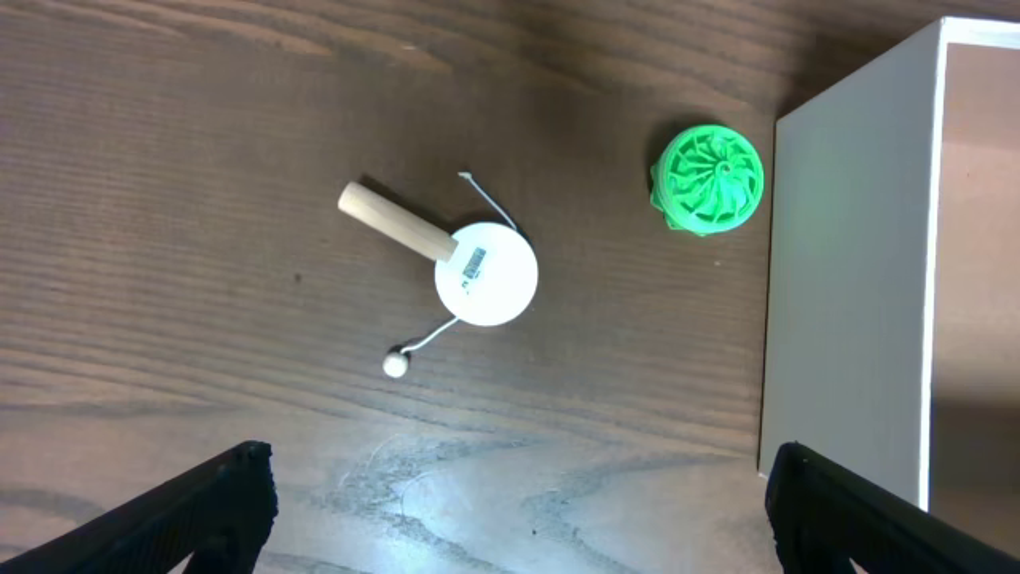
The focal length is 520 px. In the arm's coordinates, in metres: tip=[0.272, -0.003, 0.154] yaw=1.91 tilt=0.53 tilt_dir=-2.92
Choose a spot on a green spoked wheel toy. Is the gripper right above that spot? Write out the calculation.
Green spoked wheel toy: at (706, 172)
Going straight down, the gripper lands at: (487, 376)
Gap right in the picture ≈ 0.101 m
Gap up in the picture ≈ 0.099 m
Picture right, in the arm's axes = (cos(yaw), sin(yaw)) = (cos(1.91), sin(1.91)) = (-0.333, 0.943)
Picture up, in the arm's axes = (-sin(yaw), cos(yaw)) = (-0.943, -0.333)
Move = gap right × picture right + gap up × picture up = 0.101 × (-0.333, 0.943) + 0.099 × (-0.943, -0.333) = (-0.127, 0.062) m
Goal = tip + move = (0.272, -0.003) + (-0.127, 0.062) = (0.145, 0.059) m
Distance to move = √((-0.127)² + 0.062²) = 0.141 m
Lined up (within 0.02 m)? 0.141 ≥ 0.02, so no
